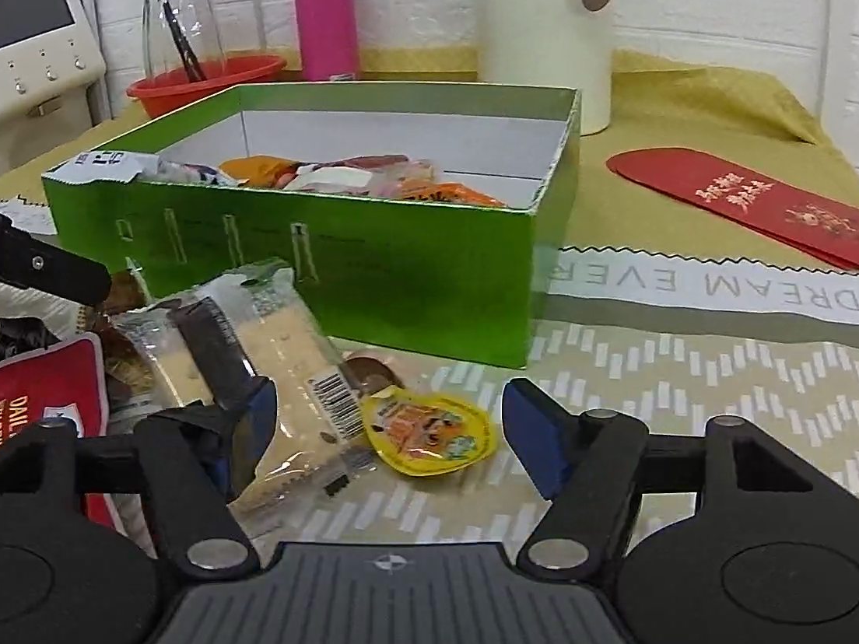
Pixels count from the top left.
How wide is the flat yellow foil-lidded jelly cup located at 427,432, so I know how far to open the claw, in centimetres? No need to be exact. 4cm
